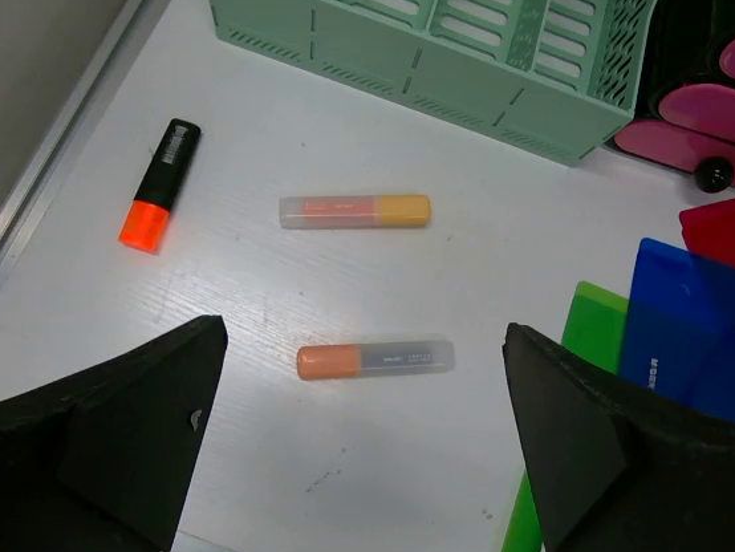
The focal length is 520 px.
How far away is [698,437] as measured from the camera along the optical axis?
6.7cm

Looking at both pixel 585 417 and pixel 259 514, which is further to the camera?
pixel 259 514

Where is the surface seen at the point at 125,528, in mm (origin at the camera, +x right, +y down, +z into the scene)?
(-45, 47, 98)

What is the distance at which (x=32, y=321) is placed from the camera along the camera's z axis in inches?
14.67

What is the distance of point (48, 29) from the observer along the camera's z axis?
0.396m

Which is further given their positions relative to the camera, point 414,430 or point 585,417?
point 414,430

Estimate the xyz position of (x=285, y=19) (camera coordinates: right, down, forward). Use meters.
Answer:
(-0.060, -0.190, 0.384)

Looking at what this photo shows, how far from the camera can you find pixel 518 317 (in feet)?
1.373

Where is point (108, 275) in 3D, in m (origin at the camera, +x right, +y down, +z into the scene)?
(-0.190, -0.001, 0.385)

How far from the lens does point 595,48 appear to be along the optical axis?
470 millimetres

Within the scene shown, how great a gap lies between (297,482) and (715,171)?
1.366 ft

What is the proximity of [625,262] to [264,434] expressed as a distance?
0.329 m

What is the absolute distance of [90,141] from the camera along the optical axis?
1.326 ft

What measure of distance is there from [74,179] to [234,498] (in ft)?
0.864

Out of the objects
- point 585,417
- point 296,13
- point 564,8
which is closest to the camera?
point 585,417

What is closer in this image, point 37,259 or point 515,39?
point 37,259

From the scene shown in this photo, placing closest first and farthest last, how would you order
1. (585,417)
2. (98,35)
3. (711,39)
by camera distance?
(585,417) → (711,39) → (98,35)

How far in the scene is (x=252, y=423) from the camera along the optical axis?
1.236 feet

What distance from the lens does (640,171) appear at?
46.2 cm

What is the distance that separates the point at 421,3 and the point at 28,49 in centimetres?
31.6

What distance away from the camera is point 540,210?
442 millimetres

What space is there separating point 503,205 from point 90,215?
325mm

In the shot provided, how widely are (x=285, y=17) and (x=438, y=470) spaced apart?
1.159ft
